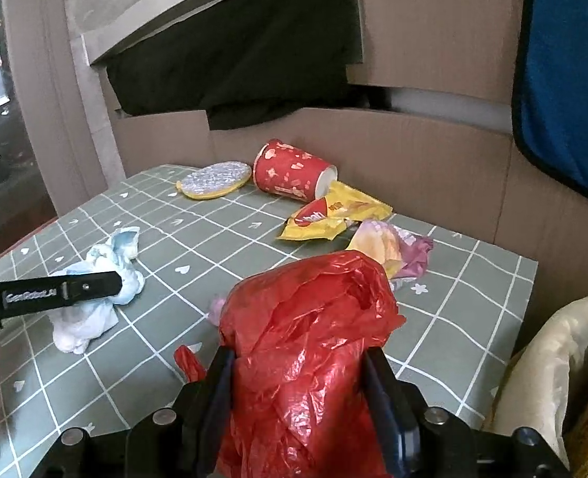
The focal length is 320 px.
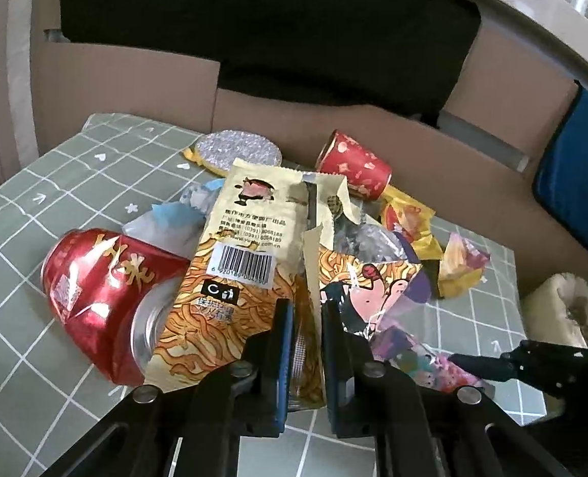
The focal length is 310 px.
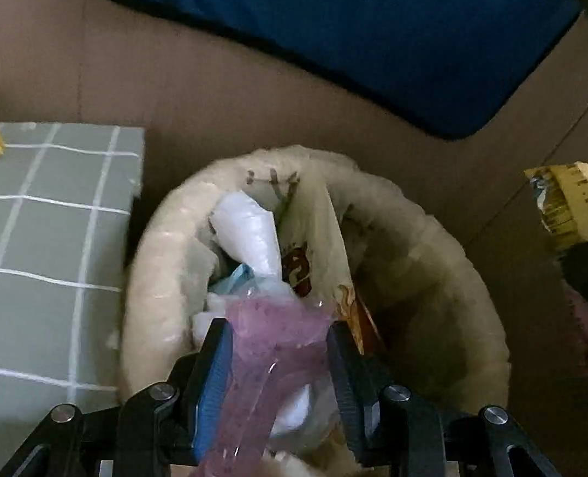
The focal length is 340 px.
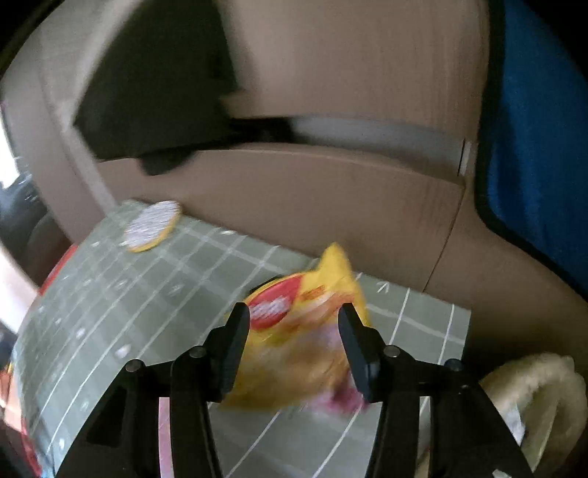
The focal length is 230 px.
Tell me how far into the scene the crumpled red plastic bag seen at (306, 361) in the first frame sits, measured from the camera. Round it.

10 cm.

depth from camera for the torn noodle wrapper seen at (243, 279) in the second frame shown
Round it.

13 cm.

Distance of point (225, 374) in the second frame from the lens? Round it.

8 cm.

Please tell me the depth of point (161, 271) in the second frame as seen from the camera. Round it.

16 cm.

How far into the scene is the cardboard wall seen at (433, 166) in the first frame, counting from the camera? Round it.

30 cm.

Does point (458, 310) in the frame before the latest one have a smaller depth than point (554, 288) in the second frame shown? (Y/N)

Y.

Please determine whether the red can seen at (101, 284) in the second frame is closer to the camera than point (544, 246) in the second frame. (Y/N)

Y.

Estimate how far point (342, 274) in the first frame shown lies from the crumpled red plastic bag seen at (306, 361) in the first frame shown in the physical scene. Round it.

4 cm.

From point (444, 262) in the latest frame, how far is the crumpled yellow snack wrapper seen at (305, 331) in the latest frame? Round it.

12 cm.

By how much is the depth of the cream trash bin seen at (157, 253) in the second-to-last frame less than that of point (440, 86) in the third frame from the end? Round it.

17 cm.

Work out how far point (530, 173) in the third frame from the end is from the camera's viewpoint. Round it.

33 cm.

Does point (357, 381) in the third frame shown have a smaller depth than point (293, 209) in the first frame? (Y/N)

Y.

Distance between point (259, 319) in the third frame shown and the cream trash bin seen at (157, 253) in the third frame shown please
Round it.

5 cm.

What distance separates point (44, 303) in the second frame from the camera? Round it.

17 cm.

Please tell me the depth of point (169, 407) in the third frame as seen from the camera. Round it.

7 cm.

